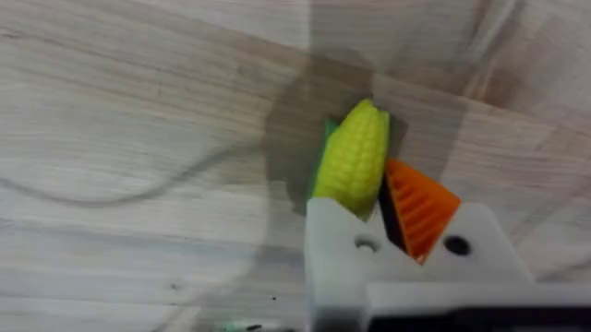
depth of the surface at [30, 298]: 21.7cm
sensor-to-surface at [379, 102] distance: 16.5cm
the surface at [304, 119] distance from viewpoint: 16.5cm
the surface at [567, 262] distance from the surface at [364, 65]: 24.1cm
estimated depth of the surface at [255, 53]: 14.5cm
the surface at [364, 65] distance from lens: 15.3cm
